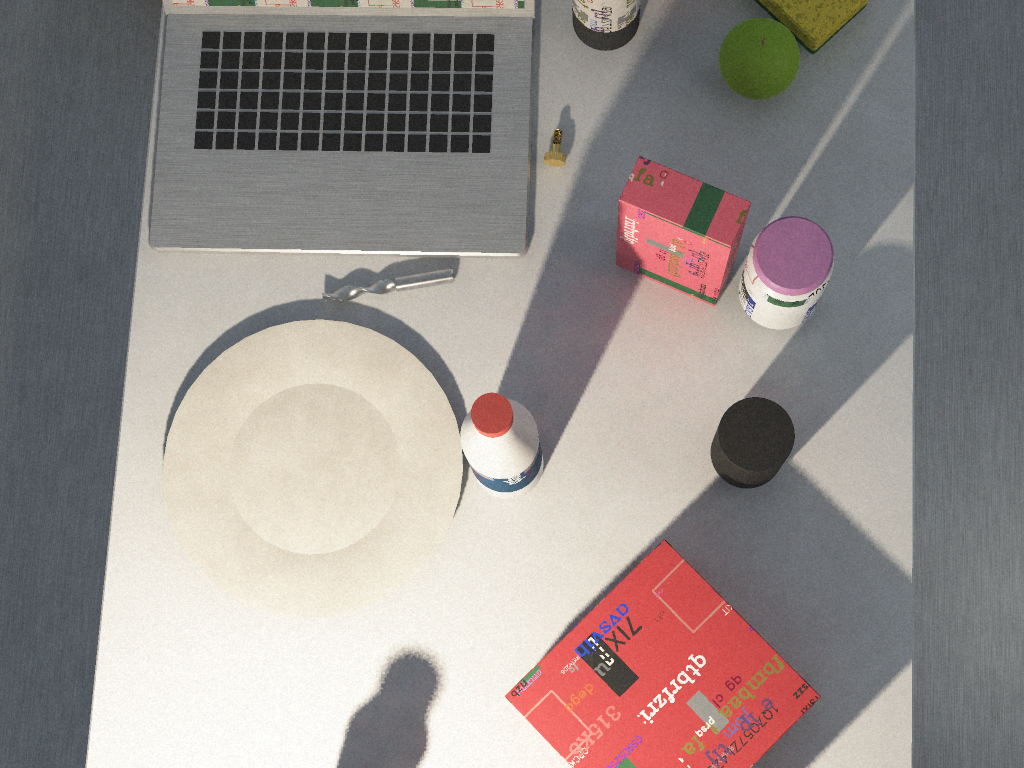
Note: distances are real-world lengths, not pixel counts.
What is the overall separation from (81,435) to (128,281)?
0.769 ft

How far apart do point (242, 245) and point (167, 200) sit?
0.080m

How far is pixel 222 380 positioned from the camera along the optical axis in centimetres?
144.0

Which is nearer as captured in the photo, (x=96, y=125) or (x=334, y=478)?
(x=334, y=478)

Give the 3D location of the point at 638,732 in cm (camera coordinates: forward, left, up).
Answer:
(129.7, -9.8, -27.0)

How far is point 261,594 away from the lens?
1400mm

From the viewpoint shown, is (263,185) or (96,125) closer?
(263,185)

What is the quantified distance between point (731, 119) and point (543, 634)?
480 mm

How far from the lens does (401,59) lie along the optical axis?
149.2cm

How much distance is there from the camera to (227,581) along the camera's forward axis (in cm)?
140.3

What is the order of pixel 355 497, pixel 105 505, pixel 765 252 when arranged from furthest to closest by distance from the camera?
pixel 105 505
pixel 355 497
pixel 765 252

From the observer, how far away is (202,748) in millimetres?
1389

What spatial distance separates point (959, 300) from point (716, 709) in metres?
1.234

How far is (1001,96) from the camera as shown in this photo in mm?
2433

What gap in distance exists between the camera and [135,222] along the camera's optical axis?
2459 mm

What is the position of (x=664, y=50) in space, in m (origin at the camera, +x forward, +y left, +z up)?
(1.495, -0.136, 0.298)

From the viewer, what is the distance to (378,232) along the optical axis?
4.794 ft
